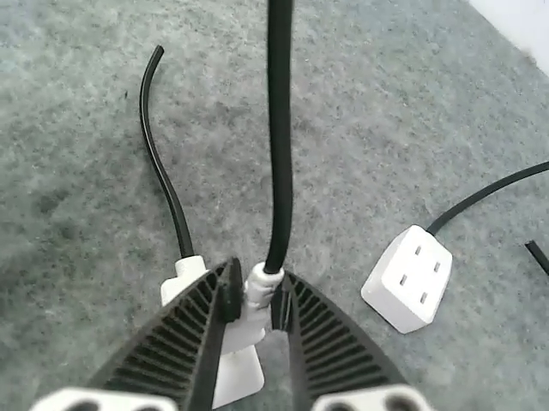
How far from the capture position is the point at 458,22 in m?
0.288

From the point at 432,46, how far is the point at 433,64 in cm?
1.6

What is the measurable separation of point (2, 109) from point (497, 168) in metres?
0.265

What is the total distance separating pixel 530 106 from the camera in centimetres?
28.6

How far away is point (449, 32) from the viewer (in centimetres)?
27.9

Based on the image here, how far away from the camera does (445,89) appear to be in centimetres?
25.2

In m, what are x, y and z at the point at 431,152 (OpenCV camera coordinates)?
(0.087, -0.032, 0.230)

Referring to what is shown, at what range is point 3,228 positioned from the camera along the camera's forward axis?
14.5cm

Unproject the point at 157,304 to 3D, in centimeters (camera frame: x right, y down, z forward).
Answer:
(-5.0, 3.9, 15.2)

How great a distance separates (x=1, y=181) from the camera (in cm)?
15.0

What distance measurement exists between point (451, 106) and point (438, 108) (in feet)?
0.036

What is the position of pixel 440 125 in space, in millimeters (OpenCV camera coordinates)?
(97, -50, 240)

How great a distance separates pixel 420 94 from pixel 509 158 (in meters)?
0.073

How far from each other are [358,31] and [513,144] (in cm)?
12.7

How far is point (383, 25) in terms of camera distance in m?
0.255

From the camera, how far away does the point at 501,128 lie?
0.854 feet

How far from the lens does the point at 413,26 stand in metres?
0.265

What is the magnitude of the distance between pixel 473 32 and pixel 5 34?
29.7cm
